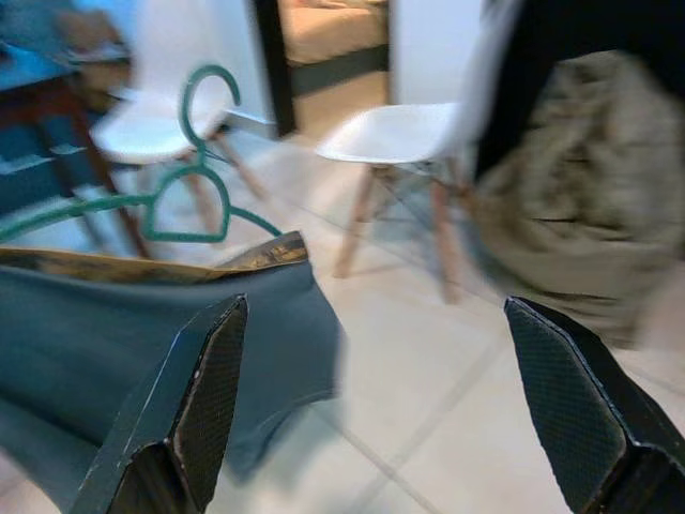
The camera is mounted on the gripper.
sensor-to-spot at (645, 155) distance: 874 millimeters
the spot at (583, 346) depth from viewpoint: 80 millimeters
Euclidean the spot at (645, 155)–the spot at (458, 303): 544 millimeters
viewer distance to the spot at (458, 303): 1189 millimeters
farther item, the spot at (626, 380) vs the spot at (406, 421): The spot at (406, 421)
